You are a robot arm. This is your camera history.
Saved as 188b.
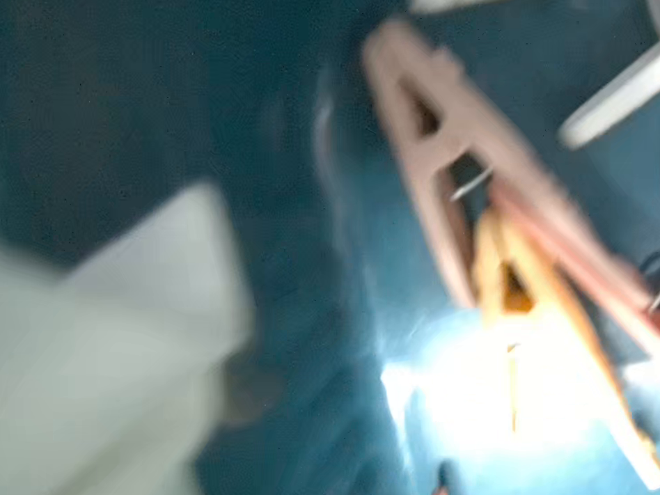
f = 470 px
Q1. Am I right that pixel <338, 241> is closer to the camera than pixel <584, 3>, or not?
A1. no

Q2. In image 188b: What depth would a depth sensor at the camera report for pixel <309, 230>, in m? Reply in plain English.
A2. Pixel <309, 230> lies at roughly 0.114 m from the camera.

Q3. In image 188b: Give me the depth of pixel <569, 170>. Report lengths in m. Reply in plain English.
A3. The photo places pixel <569, 170> at a depth of 0.096 m.

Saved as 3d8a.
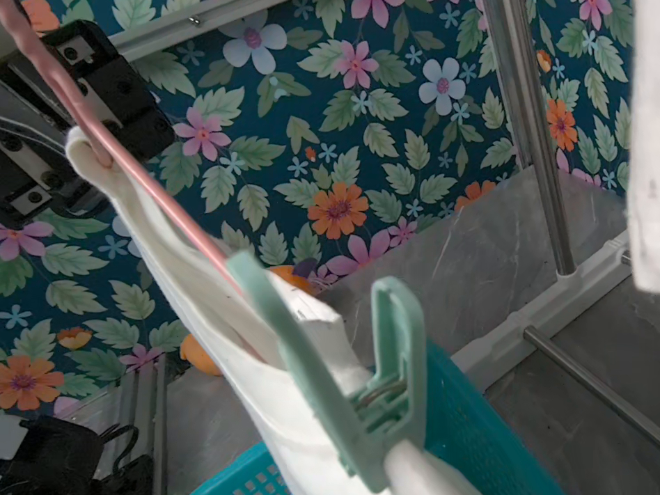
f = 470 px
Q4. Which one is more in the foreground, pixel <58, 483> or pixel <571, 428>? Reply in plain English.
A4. Comparing how far pixel <58, 483> and pixel <571, 428> are from the camera, the nearer is pixel <571, 428>.

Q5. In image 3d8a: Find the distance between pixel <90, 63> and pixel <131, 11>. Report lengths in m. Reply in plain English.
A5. The vector from pixel <90, 63> to pixel <131, 11> has a length of 0.453 m.

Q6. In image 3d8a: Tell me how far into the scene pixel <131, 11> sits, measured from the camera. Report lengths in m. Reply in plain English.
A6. Pixel <131, 11> sits 0.721 m from the camera.

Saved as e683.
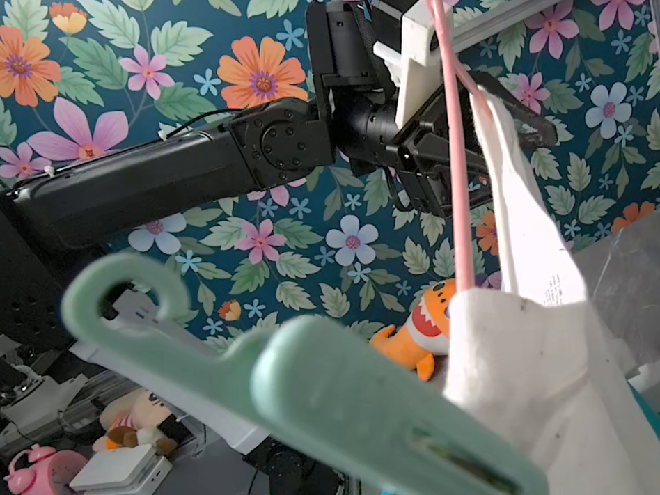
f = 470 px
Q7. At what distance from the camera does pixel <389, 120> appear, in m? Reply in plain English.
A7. The distance from the camera to pixel <389, 120> is 0.386 m.

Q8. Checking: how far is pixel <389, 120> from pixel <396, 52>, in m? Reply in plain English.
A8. The vector from pixel <389, 120> to pixel <396, 52> has a length of 0.067 m.

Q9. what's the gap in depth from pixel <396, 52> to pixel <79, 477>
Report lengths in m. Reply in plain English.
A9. The depth gap between pixel <396, 52> and the farther pixel <79, 477> is 0.647 m.

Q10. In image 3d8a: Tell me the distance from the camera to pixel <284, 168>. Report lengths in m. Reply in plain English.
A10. The photo places pixel <284, 168> at a depth of 0.832 m.

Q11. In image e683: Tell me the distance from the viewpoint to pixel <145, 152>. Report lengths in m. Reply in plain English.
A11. The camera is separated from pixel <145, 152> by 0.452 m.

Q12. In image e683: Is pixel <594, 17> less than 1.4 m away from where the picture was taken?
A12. yes

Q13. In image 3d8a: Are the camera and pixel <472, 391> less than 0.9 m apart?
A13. yes

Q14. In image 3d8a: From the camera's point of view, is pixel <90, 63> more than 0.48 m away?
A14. no

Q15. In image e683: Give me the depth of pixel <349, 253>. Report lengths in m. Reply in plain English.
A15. The camera sees pixel <349, 253> at a depth of 0.874 m.

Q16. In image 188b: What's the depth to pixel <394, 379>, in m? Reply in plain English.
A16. From the lens, pixel <394, 379> is about 0.131 m away.

